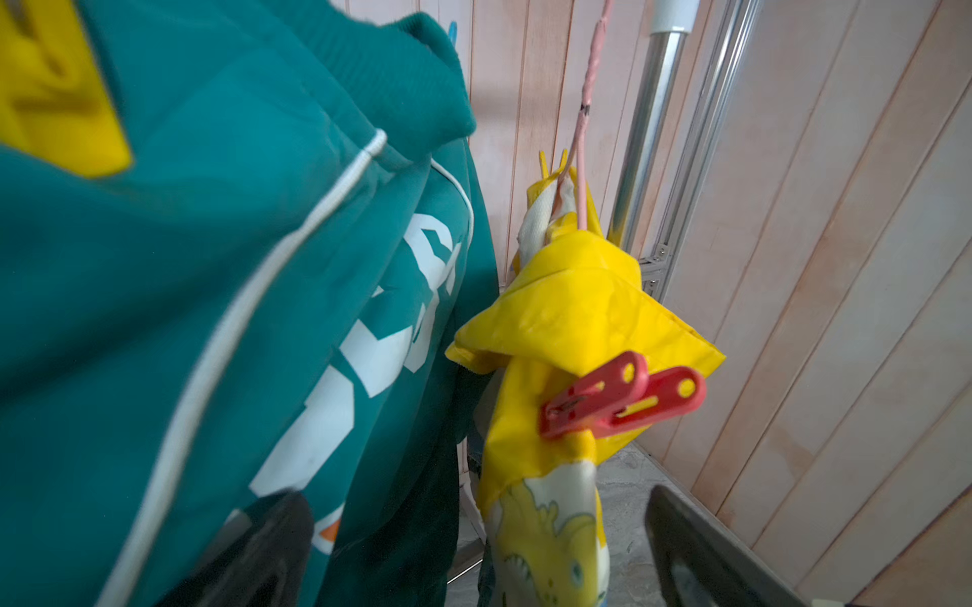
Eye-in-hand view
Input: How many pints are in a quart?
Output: Two pints
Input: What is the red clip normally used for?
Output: Clipping
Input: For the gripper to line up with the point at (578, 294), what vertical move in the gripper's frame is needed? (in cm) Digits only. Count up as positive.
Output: 3.8
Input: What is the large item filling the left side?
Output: It is a teal garment with white cords and white printing.
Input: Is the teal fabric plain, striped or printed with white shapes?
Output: Printed
